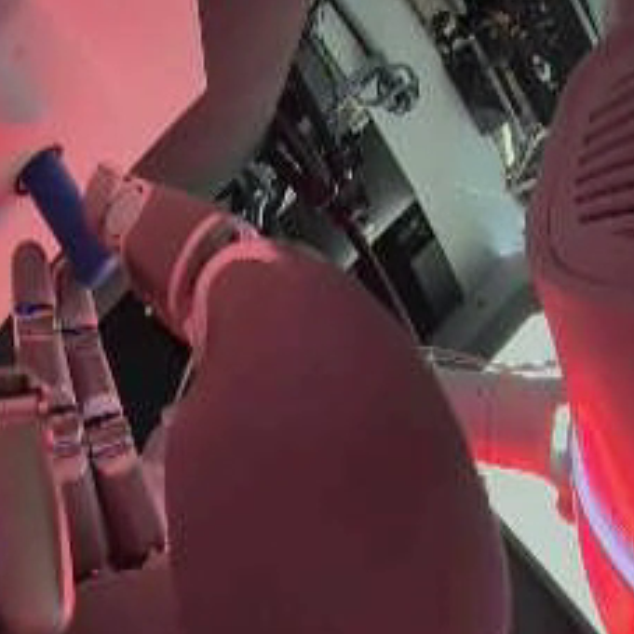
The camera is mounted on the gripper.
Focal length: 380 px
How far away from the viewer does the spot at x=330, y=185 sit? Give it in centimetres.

60.4

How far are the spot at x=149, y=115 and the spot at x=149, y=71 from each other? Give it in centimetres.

3.8

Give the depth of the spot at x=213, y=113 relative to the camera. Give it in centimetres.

27.0

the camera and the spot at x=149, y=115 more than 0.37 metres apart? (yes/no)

no

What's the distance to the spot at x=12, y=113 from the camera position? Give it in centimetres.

7.8

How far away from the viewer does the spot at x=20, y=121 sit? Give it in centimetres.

8.4

